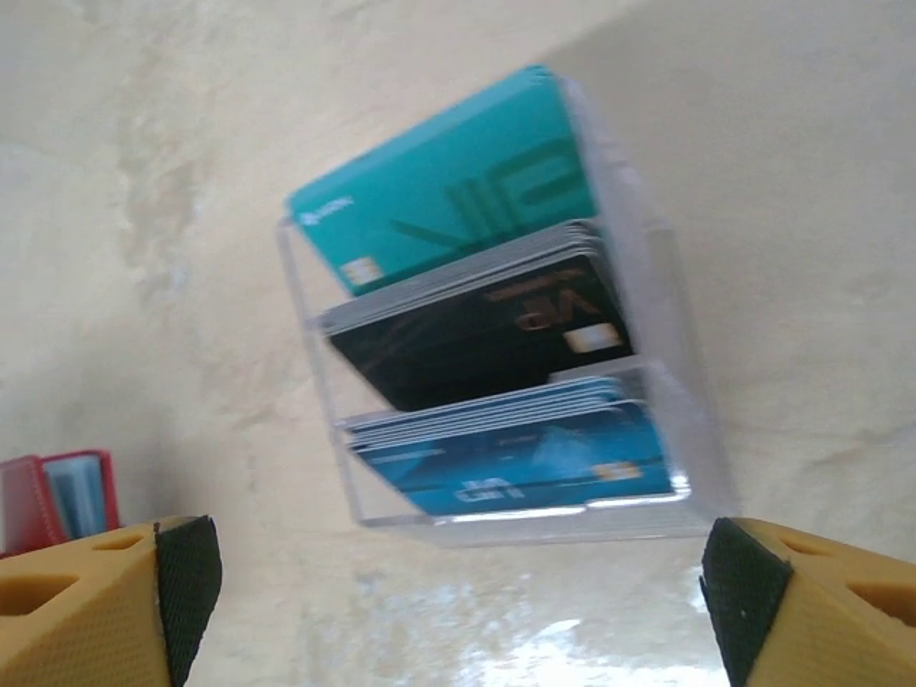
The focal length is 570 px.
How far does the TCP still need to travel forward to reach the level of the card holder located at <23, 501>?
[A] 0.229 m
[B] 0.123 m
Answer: [B]
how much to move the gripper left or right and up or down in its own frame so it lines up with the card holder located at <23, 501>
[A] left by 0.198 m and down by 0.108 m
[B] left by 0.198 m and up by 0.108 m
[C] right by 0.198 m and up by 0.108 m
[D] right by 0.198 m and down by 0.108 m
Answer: [A]
